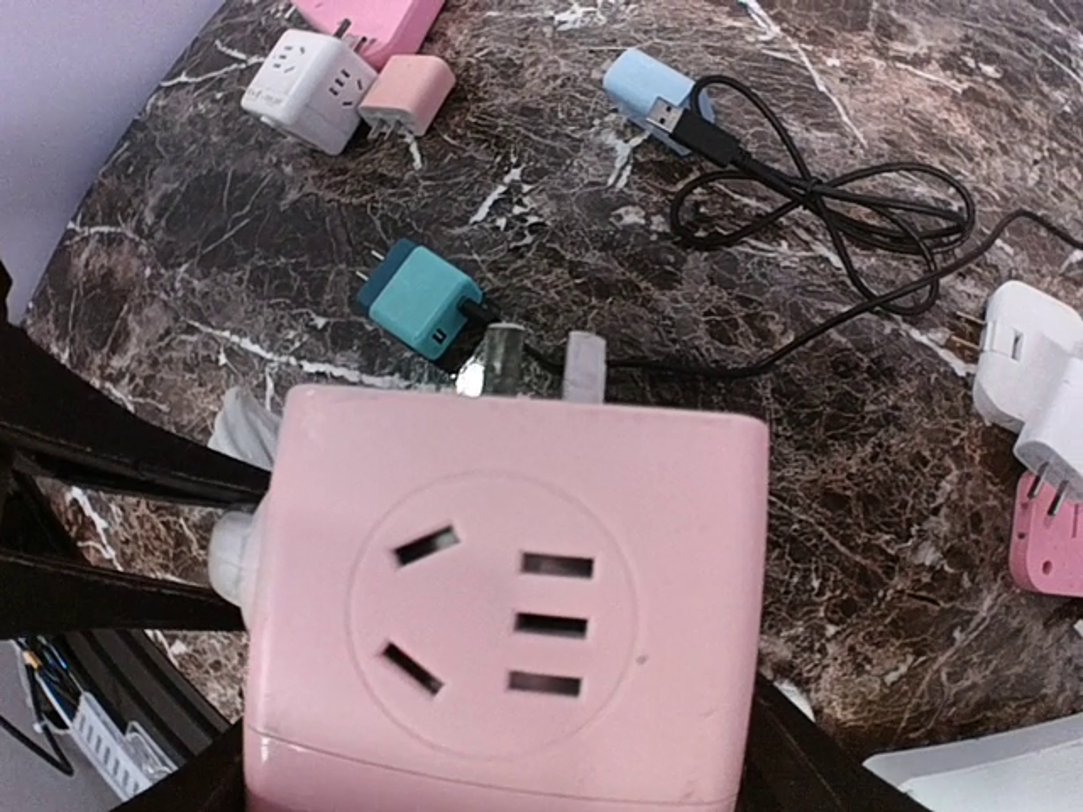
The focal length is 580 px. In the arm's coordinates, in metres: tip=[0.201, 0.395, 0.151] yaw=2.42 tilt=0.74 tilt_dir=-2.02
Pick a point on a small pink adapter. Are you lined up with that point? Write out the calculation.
Small pink adapter: at (501, 609)
Going straight down, the gripper lands at: (527, 701)
Offset right in the picture ≈ 0.008 m, after correcting for the viewing angle (in raw pixels, the point is left of the landing spot)
Offset up in the picture ≈ 0.020 m
Picture right, in the arm's axes = (cos(yaw), sin(yaw)) = (cos(2.42), sin(2.42)) = (-0.751, 0.661)
Picture up, in the arm's axes = (-sin(yaw), cos(yaw)) = (-0.661, -0.751)
Move = offset right × picture right + offset up × picture up = 0.008 × (-0.751, 0.661) + 0.020 × (-0.661, -0.751) = (-0.019, -0.010) m
New position = tip + move = (0.201, 0.395) + (-0.019, -0.010) = (0.182, 0.385) m
Length of the move = √((-0.019)² + (-0.010)²) = 0.021 m
Lined up (within 0.02 m)? 0.021 ≥ 0.02, so no
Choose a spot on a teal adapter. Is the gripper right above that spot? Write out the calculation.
Teal adapter: at (415, 291)
Going straight down, the gripper lands at: (527, 701)
Offset right in the picture ≈ -0.078 m
Offset up in the picture ≈ 0.140 m
Picture right, in the arm's axes = (cos(yaw), sin(yaw)) = (cos(2.42), sin(2.42)) = (-0.751, 0.661)
Picture up, in the arm's axes = (-sin(yaw), cos(yaw)) = (-0.661, -0.751)
Move = offset right × picture right + offset up × picture up = -0.078 × (-0.751, 0.661) + 0.140 × (-0.661, -0.751) = (-0.034, -0.157) m
New position = tip + move = (0.201, 0.395) + (-0.034, -0.157) = (0.167, 0.238) m
Length of the move = √((-0.034)² + (-0.157)²) = 0.161 m
Lined up (within 0.02 m)? 0.161 ≥ 0.02, so no
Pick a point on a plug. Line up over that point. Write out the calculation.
Plug: at (310, 85)
Going straight down, the gripper lands at: (527, 701)
Offset right in the picture ≈ -0.142 m
Offset up in the picture ≈ 0.268 m
Picture right, in the arm's axes = (cos(yaw), sin(yaw)) = (cos(2.42), sin(2.42)) = (-0.751, 0.661)
Picture up, in the arm's axes = (-sin(yaw), cos(yaw)) = (-0.661, -0.751)
Move = offset right × picture right + offset up × picture up = -0.142 × (-0.751, 0.661) + 0.268 × (-0.661, -0.751) = (-0.071, -0.295) m
New position = tip + move = (0.201, 0.395) + (-0.071, -0.295) = (0.130, 0.100) m
Length of the move = √((-0.071)² + (-0.295)²) = 0.303 m
Lined up to begin with (within 0.02 m)? 0.303 ≥ 0.02, so no
